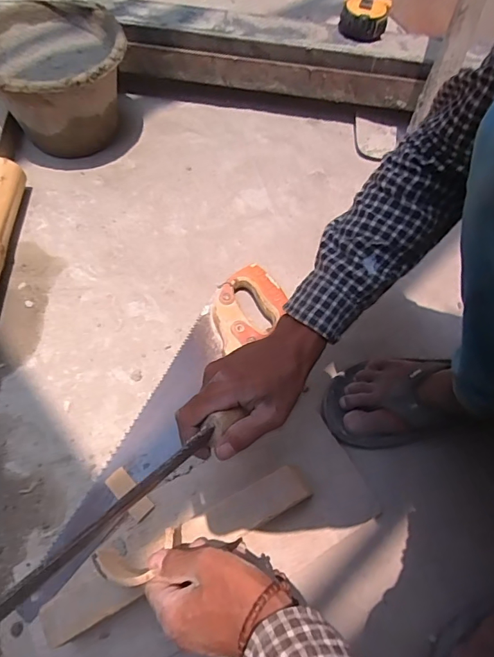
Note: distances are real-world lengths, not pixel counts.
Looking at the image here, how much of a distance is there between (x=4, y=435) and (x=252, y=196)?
526 millimetres

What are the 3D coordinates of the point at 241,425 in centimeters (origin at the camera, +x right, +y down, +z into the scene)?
(-0.4, 8.1, 36.1)

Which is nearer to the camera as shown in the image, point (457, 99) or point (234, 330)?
point (457, 99)

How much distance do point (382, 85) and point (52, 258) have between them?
0.650 meters

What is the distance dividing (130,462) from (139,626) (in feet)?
0.544

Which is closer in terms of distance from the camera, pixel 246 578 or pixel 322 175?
pixel 246 578

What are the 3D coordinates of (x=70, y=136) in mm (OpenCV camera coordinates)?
(-301, -328, 744)

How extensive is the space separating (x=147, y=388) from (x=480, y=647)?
1.497 feet

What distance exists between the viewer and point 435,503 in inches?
21.98

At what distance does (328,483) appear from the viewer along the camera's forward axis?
519 mm

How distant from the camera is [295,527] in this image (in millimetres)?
491

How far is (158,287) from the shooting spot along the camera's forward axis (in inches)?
25.83

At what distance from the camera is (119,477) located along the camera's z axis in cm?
50.3

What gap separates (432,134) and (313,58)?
0.496 m

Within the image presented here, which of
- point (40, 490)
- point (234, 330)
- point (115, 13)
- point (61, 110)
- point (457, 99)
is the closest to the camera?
point (457, 99)

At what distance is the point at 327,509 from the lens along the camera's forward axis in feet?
1.646

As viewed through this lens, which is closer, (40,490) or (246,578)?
(246,578)

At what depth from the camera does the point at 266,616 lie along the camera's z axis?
286 mm

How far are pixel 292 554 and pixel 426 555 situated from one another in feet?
0.585

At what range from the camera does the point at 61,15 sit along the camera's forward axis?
73.4 centimetres

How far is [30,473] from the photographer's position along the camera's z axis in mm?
516

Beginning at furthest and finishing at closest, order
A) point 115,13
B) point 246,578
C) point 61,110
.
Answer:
1. point 115,13
2. point 61,110
3. point 246,578

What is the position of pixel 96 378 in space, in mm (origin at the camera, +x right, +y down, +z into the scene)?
(-203, 68, 580)
